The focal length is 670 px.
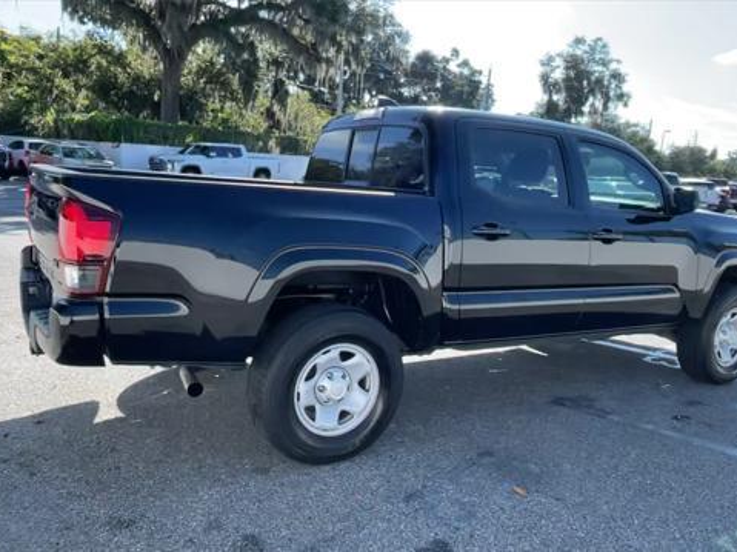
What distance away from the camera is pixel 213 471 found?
343cm

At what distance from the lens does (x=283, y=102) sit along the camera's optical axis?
38328mm

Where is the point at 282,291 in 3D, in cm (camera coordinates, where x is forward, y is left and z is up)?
(358, 46, -8)

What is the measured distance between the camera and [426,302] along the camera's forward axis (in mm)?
3759

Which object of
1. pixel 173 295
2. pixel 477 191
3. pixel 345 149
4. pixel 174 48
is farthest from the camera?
pixel 174 48

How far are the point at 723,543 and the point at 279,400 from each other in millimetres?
2179

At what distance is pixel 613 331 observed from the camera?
4.77 metres

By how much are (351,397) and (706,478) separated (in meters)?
2.01

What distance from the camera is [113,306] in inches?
120

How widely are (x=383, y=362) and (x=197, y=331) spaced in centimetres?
104

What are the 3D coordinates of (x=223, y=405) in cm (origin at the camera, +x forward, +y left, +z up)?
(432, 93, -83)

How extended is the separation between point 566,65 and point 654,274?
6832 cm

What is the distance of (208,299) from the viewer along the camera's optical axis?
3.17 meters

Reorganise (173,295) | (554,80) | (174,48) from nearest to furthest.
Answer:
(173,295)
(174,48)
(554,80)

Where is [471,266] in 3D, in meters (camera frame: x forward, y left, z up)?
(3.89, -0.60, 0.05)

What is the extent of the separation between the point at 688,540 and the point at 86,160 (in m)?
21.6

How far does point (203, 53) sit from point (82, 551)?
35.3 meters

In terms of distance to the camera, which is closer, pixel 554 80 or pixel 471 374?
pixel 471 374

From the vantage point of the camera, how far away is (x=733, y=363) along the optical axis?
213 inches

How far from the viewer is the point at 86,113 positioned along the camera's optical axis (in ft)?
104

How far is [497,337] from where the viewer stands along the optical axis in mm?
4195

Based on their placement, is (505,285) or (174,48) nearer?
(505,285)

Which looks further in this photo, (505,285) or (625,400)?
(625,400)
